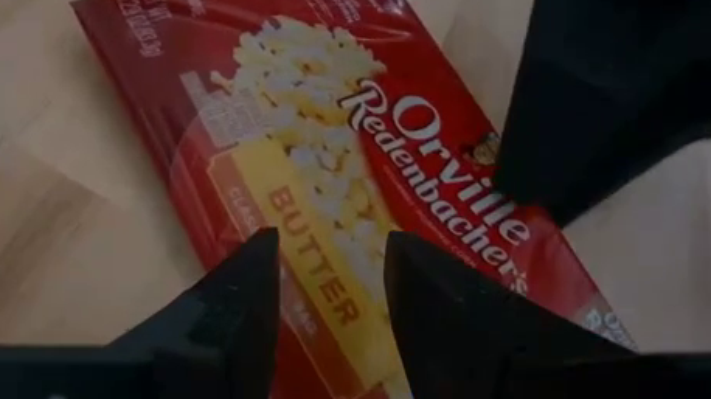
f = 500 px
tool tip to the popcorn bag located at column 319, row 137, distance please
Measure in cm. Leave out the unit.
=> 3.4
